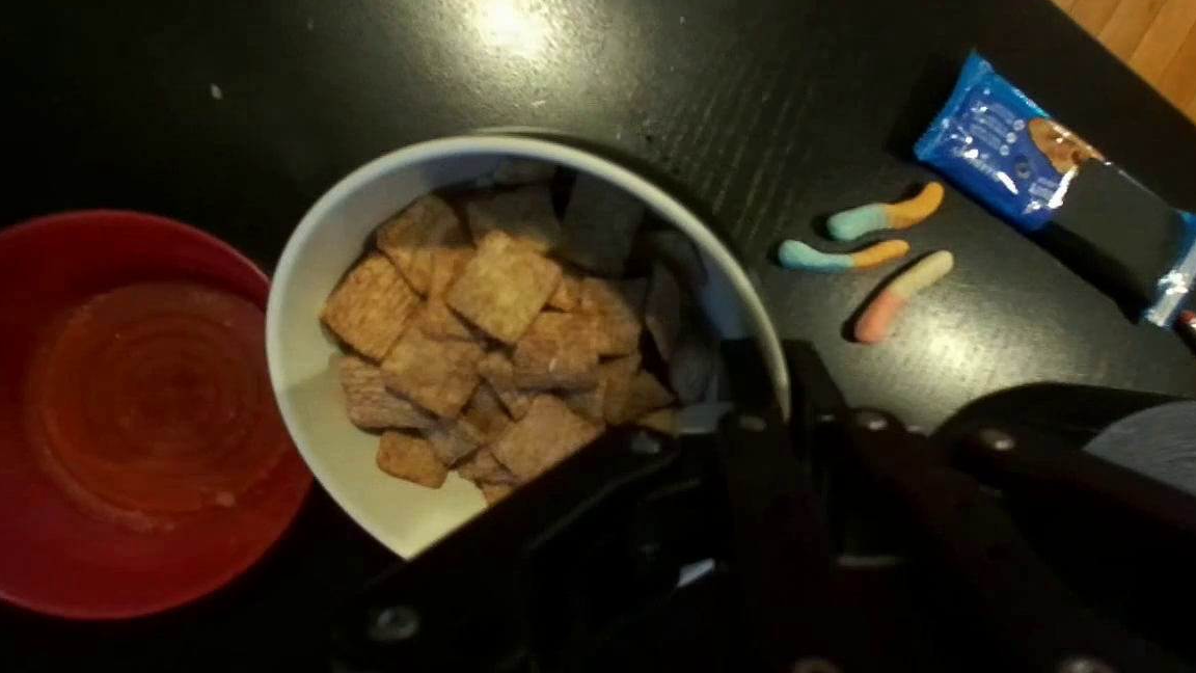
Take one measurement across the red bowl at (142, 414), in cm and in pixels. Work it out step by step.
Actual span ≈ 12.6 cm
Opposite edges: (138, 213), (138, 616)
Apparent span = 616 - 213 = 403 px
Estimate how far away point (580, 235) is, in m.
0.178
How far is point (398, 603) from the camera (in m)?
0.087
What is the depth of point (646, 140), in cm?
30.8
